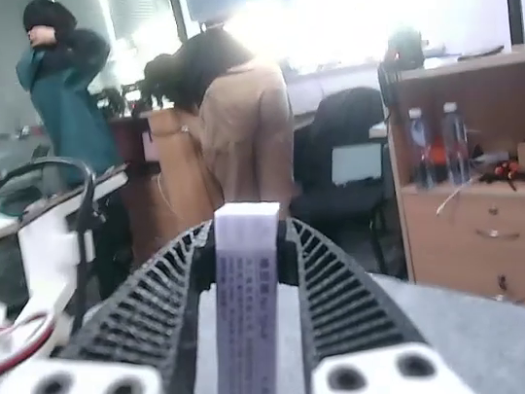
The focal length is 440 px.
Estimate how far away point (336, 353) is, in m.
0.084
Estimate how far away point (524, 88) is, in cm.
113.7
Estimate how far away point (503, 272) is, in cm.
114.3
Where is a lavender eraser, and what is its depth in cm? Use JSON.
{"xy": [245, 227], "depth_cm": 12.2}
